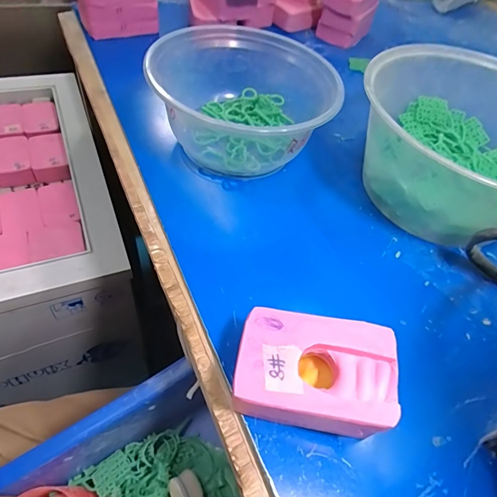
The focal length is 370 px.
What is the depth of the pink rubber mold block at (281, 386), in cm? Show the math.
Opposite edges: (237, 357), (397, 387)
Physical size ≈ 7.8 cm
Apparent size = sqrt((397 - 237)^2 + (387 - 357)^2) = 163 px
Depth = focal length * physical size / apparent size = 370 * 7.8 / 163 = 17.7 cm
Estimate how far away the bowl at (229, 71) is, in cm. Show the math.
Opposite edges: (146, 81), (342, 81)
Physical size ≈ 15.0 cm
Apparent size = 342 - 146 = 196 px
Depth = focal length * physical size / apparent size = 370 * 15.0 / 196 = 28.3 cm
